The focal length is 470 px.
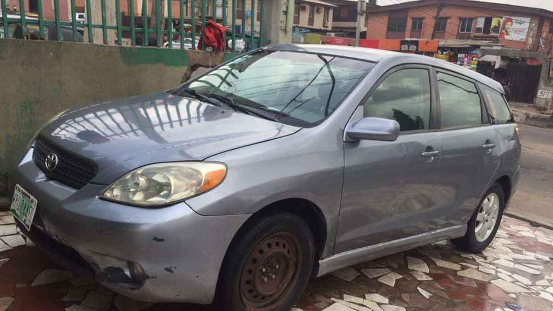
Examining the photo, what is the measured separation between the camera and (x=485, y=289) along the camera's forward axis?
12.2ft

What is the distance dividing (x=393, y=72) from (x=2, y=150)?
340 centimetres

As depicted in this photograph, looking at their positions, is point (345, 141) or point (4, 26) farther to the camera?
point (4, 26)

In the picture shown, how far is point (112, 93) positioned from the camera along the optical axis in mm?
4688

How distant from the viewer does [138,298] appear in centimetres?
223

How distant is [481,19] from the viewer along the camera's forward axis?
1813 inches

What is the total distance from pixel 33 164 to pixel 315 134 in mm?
1654

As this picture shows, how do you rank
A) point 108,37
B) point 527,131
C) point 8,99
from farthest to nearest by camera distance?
1. point 527,131
2. point 108,37
3. point 8,99

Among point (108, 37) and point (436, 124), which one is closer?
point (436, 124)

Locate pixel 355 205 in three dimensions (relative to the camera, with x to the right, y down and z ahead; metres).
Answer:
(0.49, 0.31, 2.91)

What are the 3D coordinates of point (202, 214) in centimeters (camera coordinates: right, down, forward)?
(-35, 28, 219)

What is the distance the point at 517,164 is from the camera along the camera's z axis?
4535mm

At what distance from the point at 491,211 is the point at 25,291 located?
3986 millimetres

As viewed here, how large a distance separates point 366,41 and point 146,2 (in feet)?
144

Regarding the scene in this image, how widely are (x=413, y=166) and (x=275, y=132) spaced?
114 cm

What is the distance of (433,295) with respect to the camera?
3.49m

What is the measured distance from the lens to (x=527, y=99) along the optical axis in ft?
79.0

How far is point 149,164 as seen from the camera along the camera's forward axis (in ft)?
7.45

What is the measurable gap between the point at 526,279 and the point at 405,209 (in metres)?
1.60

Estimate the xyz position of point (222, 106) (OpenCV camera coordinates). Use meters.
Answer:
(-0.36, -0.33, 3.11)

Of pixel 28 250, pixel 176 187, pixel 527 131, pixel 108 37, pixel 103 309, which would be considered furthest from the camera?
pixel 527 131

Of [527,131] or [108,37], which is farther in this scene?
[527,131]

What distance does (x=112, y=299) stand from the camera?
2771 mm
